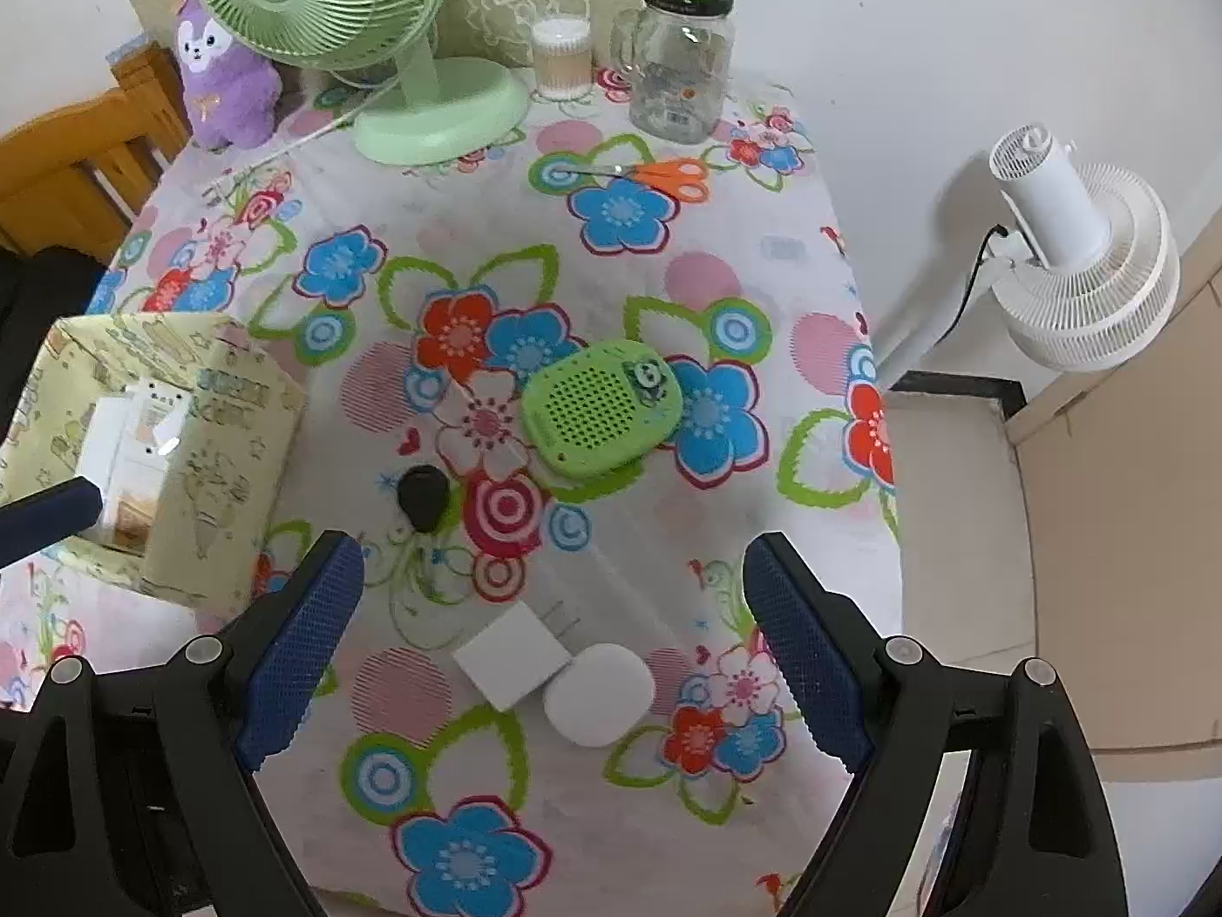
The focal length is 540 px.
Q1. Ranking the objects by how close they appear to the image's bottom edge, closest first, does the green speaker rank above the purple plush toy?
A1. Yes.

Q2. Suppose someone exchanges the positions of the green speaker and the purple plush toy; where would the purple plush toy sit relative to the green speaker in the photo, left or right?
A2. Right.

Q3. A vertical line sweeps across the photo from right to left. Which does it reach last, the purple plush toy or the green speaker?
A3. The purple plush toy.

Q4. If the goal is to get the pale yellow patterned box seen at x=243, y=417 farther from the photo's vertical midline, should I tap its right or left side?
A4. Right.

